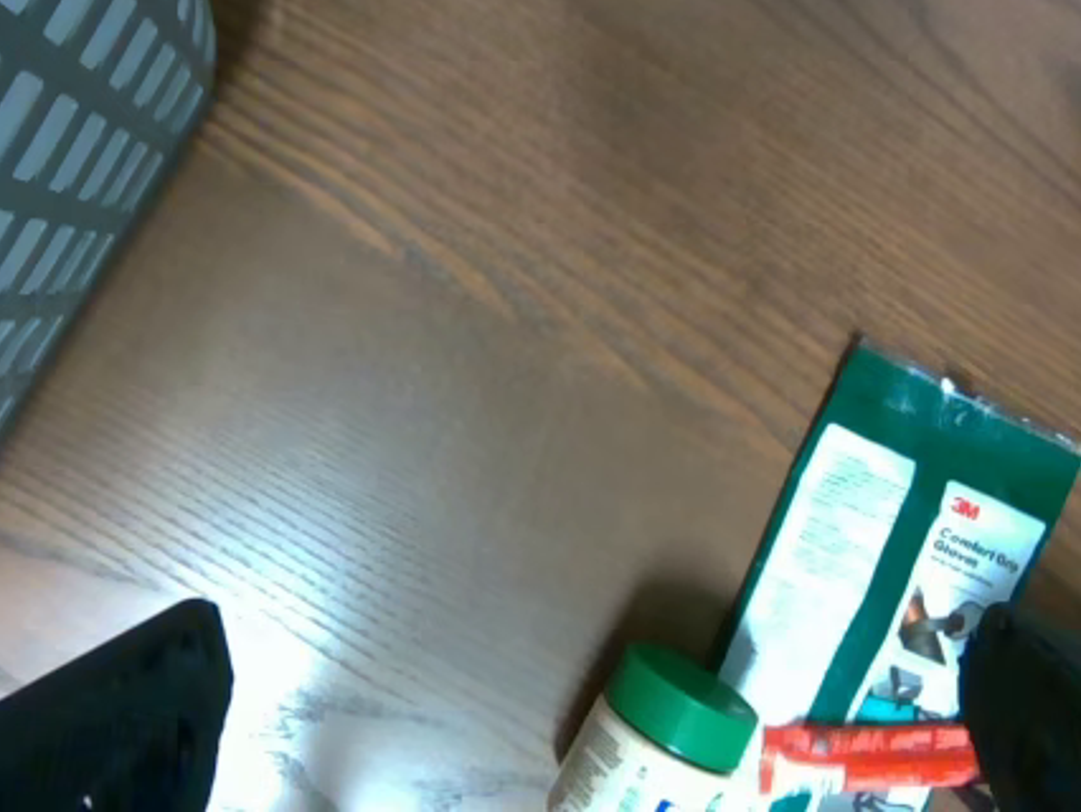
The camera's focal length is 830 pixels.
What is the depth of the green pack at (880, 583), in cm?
41.2
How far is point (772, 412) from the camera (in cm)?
40.8
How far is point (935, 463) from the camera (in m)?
0.41
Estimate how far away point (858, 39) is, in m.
0.41
